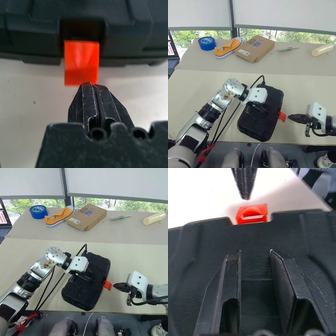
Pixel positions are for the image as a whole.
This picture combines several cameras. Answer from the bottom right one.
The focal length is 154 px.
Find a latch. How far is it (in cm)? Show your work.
Pixel: (251, 213)
Endpoints: (235, 215), (267, 212)
Apparent size = √((267 - 235)² + (215 - 212)²) = 32 px
Actual size ≈ 2.8 cm
Depth = focal length · actual size / apparent size = 154 · 2.8 / 32 = 13.5 cm
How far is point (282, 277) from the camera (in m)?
0.073
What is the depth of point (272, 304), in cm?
8.1
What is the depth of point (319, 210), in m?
0.125
